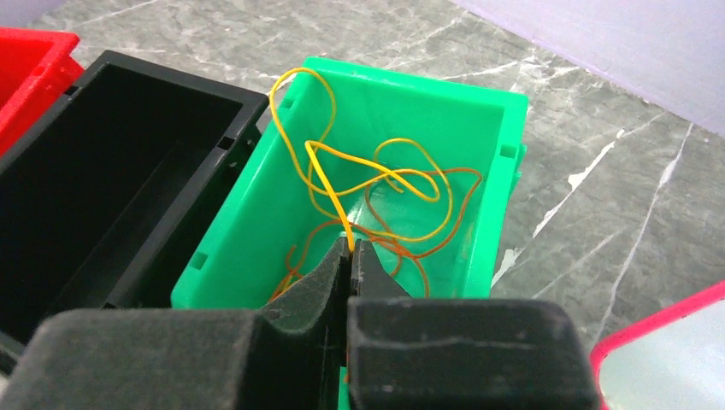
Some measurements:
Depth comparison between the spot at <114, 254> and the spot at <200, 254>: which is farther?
the spot at <114, 254>

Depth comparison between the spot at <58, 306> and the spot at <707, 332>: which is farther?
the spot at <58, 306>

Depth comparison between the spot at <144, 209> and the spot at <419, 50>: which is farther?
the spot at <419, 50>

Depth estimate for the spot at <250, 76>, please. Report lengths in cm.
31.4 cm

